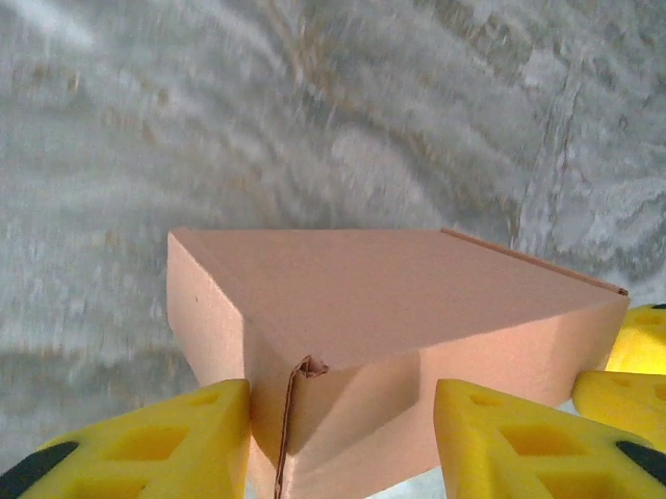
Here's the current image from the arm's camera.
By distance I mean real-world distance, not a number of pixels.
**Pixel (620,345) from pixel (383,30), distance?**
20.8 cm

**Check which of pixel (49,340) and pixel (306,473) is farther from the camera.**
pixel (49,340)

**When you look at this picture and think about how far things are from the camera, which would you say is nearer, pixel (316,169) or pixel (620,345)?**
pixel (620,345)

